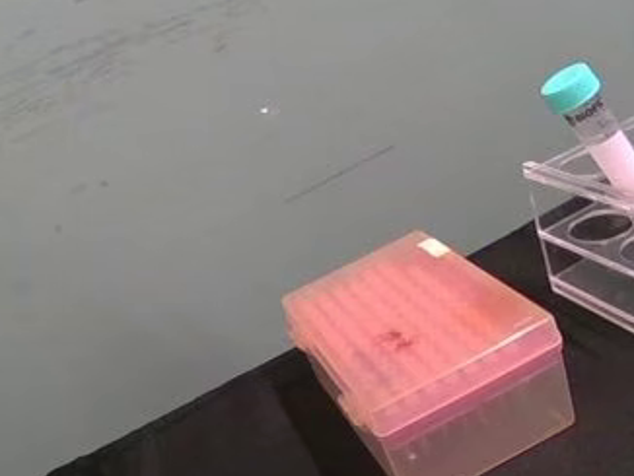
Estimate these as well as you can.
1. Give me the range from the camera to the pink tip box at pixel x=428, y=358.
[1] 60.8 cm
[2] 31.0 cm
[2] 31.0 cm
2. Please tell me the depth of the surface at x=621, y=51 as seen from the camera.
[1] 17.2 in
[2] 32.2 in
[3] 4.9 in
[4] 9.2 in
[2] 32.2 in
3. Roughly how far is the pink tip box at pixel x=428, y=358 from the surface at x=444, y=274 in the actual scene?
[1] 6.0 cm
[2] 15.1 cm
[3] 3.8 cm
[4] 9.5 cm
[1] 6.0 cm
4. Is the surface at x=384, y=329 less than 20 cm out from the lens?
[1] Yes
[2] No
[2] No
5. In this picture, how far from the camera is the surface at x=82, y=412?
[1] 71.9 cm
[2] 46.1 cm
[1] 71.9 cm
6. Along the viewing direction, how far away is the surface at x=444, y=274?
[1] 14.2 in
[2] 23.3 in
[1] 14.2 in
